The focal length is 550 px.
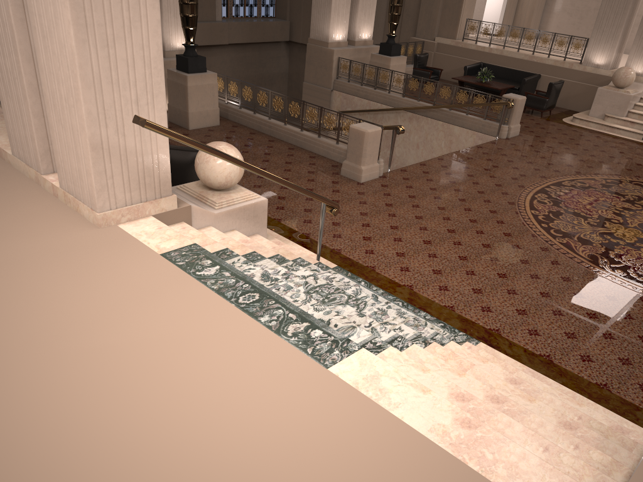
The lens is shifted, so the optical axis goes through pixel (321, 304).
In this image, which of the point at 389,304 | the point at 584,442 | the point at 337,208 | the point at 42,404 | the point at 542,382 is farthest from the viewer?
the point at 337,208

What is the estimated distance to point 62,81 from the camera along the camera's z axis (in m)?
4.14

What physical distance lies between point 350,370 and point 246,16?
20671 millimetres

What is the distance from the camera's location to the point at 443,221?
7746mm

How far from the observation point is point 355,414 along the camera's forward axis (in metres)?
2.97

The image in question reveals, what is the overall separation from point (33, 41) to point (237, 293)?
2835 millimetres

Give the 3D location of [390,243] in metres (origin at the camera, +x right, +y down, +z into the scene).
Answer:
(0.88, -0.77, 7.00)

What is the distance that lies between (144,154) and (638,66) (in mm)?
13740

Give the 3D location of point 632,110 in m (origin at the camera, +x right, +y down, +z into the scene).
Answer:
(7.42, -4.62, 13.20)

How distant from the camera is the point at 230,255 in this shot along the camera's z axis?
4639 millimetres

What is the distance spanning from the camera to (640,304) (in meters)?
6.23

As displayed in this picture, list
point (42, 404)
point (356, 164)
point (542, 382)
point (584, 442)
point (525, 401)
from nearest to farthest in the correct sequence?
point (42, 404), point (584, 442), point (525, 401), point (542, 382), point (356, 164)

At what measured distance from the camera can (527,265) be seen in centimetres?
680

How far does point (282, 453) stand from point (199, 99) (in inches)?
357

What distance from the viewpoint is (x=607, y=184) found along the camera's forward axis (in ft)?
32.0

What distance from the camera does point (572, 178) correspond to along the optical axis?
32.5 ft

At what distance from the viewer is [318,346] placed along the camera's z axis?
3.45 metres

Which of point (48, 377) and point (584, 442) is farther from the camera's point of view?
point (584, 442)

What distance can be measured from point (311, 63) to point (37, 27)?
37.7ft

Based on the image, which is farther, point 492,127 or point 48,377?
point 492,127

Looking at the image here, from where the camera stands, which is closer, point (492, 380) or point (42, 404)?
point (42, 404)

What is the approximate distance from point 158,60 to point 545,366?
423 centimetres

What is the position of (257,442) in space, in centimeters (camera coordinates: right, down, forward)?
(-32, 68, 275)
